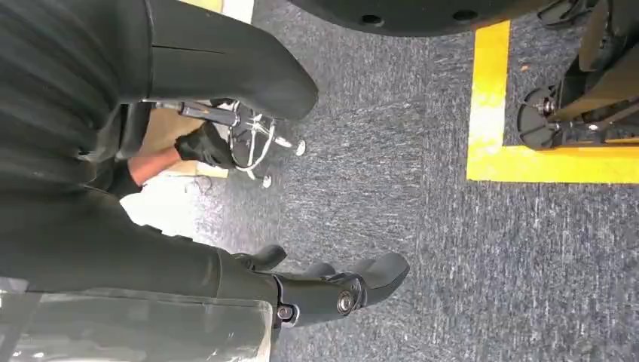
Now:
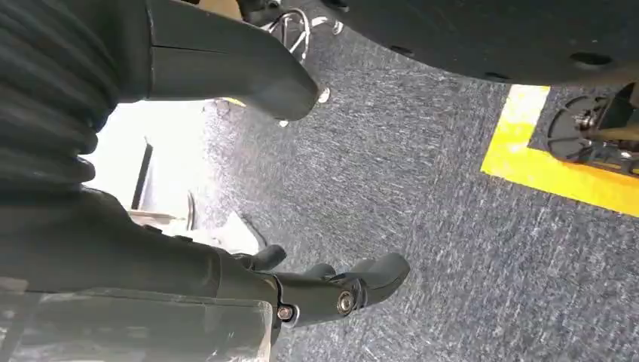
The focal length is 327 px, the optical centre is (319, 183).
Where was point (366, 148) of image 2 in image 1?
[352, 187]
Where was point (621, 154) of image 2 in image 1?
[589, 128]
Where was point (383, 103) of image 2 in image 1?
[358, 141]
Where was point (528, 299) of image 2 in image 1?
[553, 293]
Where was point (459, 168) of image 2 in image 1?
[446, 182]
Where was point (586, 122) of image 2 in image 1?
[548, 107]
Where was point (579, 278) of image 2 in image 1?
[595, 257]
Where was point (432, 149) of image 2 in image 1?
[415, 171]
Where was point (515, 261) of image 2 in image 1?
[527, 257]
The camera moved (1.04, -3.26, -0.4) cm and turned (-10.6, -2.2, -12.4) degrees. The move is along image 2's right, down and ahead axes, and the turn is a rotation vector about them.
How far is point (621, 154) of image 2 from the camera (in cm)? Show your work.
Match in image 1: (589, 128)
Lens distortion: small
Without the rotation = (589, 128) rotated by (10.6, 2.2, 12.4) degrees = (633, 127)
Disparity in y = 127 - 154 = -27 px
Pixels from centre = 127 - 183 = -56 px
Depth = (focal length × move down - pixels from centre × move ahead) / disparity = (327 × (-3.26) - (-56) × (-0.4)) / (-27) = (-1066.02 - 22.4) / (-27) = -1088.42 / (-27) = 40.3 cm
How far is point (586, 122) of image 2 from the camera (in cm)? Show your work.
Match in image 1: (548, 107)
Lens distortion: small
Without the rotation = (548, 107) rotated by (10.6, 2.2, 12.4) degrees = (598, 95)
Disparity in y = 95 - 122 = -27 px
Pixels from centre = 95 - 183 = -88 px
Depth = (focal length × move down - pixels from centre × move ahead) / disparity = (327 × (-3.26) - (-88) × (-0.4)) / (-27) = (-1066.02 - 35.2) / (-27) = -1101.22 / (-27) = 40.8 cm
